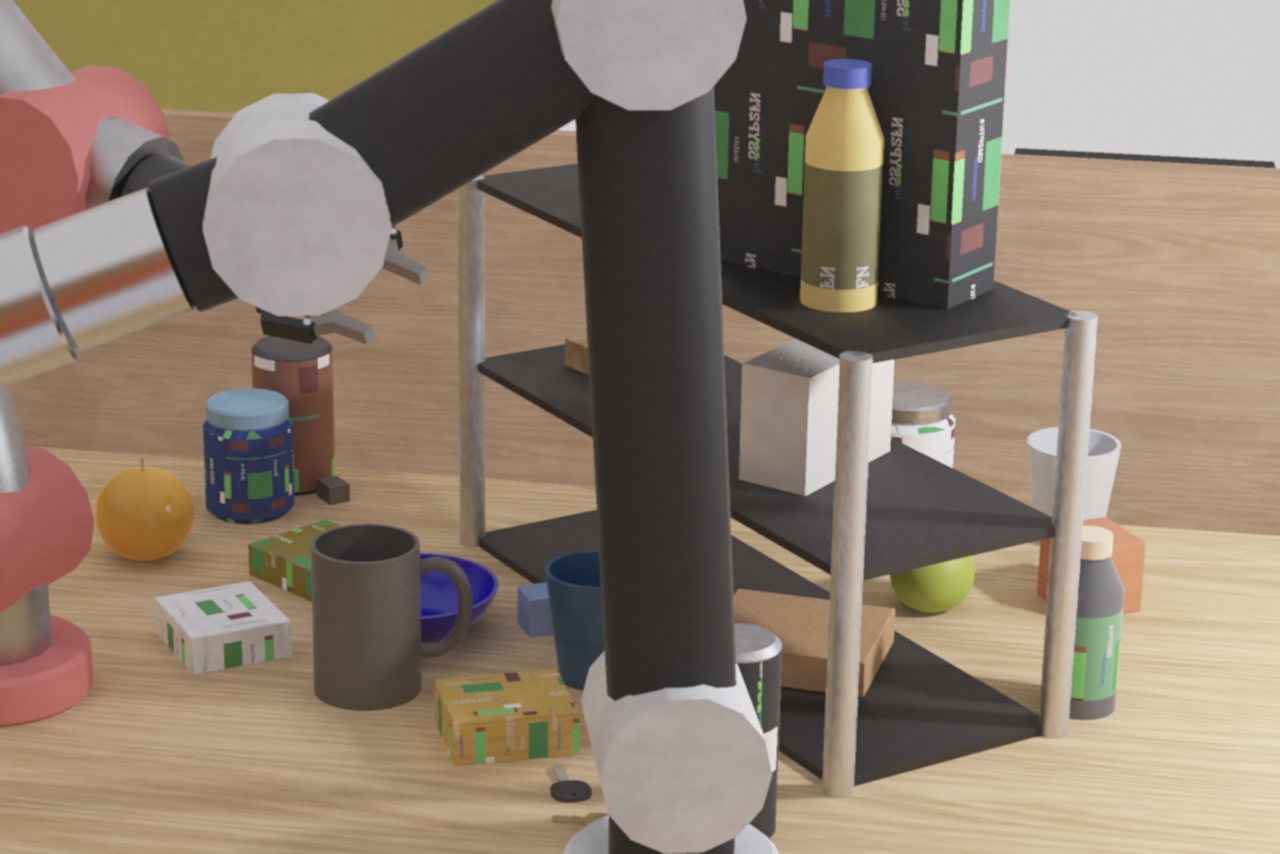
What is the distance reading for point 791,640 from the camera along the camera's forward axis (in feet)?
6.58

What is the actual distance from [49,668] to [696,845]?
0.53 metres

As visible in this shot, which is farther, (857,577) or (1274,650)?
(1274,650)

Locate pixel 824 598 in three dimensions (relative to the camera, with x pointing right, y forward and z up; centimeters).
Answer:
(13.8, 214.8, -12.8)

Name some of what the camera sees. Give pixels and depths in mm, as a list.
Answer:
- cube (534, 610): 2082 mm
- can (305, 399): 2326 mm

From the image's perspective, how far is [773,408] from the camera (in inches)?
76.33

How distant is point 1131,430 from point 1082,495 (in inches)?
27.98

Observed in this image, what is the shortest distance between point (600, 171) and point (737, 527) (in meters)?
0.80

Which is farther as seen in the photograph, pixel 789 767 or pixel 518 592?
pixel 518 592

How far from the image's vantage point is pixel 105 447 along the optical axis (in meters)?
2.75

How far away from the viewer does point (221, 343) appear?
2696 mm

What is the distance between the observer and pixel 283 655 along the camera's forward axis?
2.04 meters

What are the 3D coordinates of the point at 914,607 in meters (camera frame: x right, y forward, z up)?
(0.204, 2.133, -0.134)

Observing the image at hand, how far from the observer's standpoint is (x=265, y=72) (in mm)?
6919

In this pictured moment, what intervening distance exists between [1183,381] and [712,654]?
3.416 ft

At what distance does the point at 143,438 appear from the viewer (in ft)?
8.99

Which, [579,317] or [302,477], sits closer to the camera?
[302,477]

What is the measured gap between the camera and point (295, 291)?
1522mm
